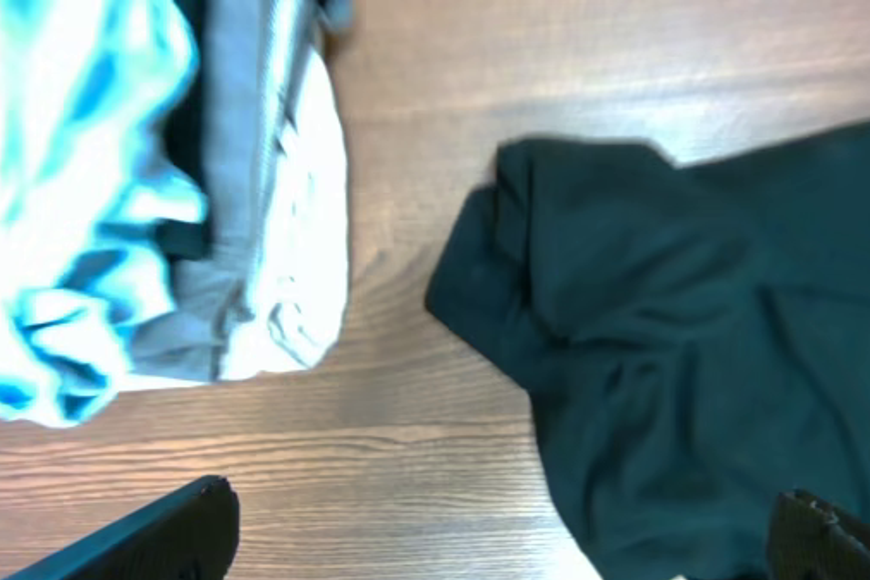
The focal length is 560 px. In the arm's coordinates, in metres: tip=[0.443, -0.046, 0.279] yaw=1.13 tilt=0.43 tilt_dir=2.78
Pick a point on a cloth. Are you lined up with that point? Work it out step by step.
Cloth: at (74, 67)
Where the gripper would land: (517, 351)
Offset right in the picture ≈ -0.174 m
Offset up in the picture ≈ 0.123 m
Picture right, in the arm's axes = (cos(yaw), sin(yaw)) = (cos(1.13), sin(1.13)) = (0.427, 0.904)
Picture up, in the arm's axes = (-sin(yaw), cos(yaw)) = (-0.904, 0.427)
Move = offset right × picture right + offset up × picture up = -0.174 × (0.427, 0.904) + 0.123 × (-0.904, 0.427) = (-0.185, -0.105) m
Target = tip + move = (0.443, -0.046) + (-0.185, -0.105) = (0.258, -0.151) m
Length of the move = √((-0.185)² + (-0.105)²) = 0.213 m
Lined up (within 0.02 m)? 0.213 ≥ 0.02, so no
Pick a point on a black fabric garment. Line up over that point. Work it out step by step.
Black fabric garment: at (762, 317)
Where the gripper would land: (517, 351)
Offset right in the picture ≈ 0.162 m
Offset up in the picture ≈ 0.024 m
Picture right, in the arm's axes = (cos(yaw), sin(yaw)) = (cos(1.13), sin(1.13)) = (0.427, 0.904)
Picture up, in the arm's axes = (-sin(yaw), cos(yaw)) = (-0.904, 0.427)
Move = offset right × picture right + offset up × picture up = 0.162 × (0.427, 0.904) + 0.024 × (-0.904, 0.427) = (0.047, 0.157) m
Target = tip + move = (0.443, -0.046) + (0.047, 0.157) = (0.490, 0.111) m
Length of the move = √(0.047² + 0.157²) = 0.164 m
Lined up already (within 0.02 m)? 0.164 ≥ 0.02, so no
